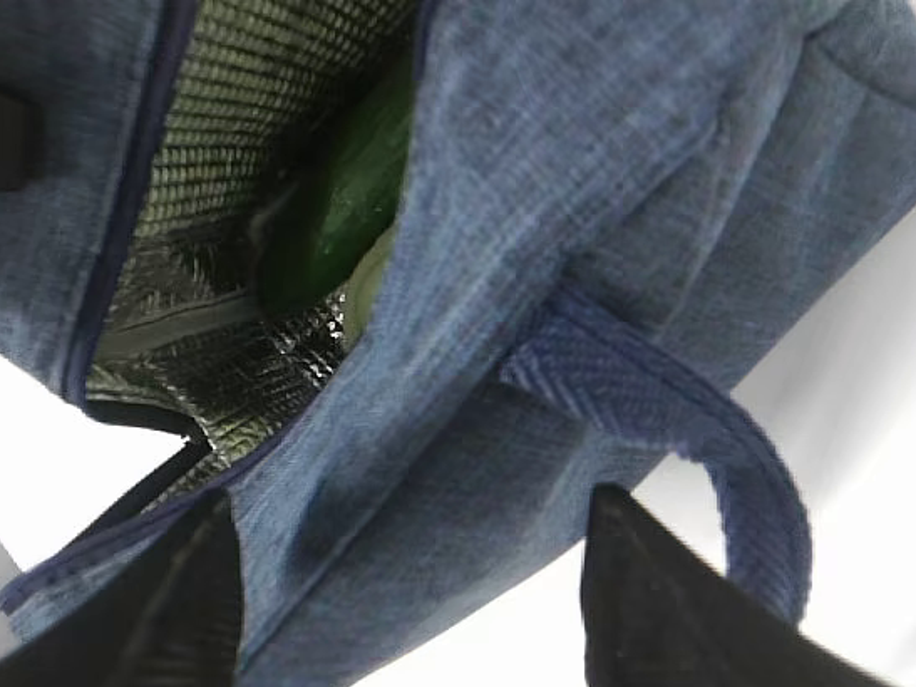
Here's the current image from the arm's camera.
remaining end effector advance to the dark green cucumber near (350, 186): 15.0 centimeters
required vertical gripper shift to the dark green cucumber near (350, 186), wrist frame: 2.1 centimeters up
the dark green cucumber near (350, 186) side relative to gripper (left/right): Left
